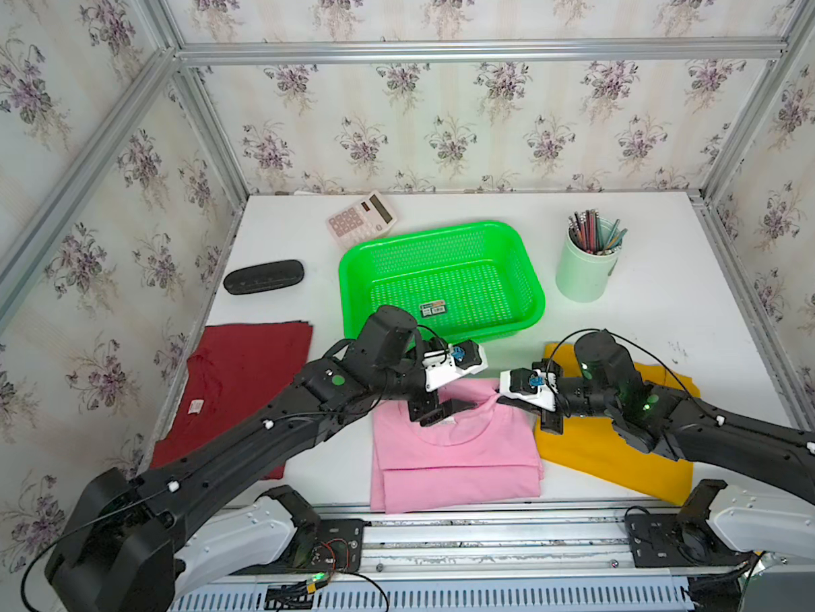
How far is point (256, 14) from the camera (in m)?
0.938
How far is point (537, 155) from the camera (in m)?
1.196
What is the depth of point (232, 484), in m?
0.467
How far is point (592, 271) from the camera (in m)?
0.980
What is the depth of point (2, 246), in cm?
62.3
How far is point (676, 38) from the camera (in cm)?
98.0
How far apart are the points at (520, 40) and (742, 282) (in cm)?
72.8
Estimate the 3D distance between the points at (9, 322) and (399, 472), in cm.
56.7
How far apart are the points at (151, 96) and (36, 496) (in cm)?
62.7
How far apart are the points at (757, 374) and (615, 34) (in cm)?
71.0
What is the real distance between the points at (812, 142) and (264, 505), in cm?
111.0
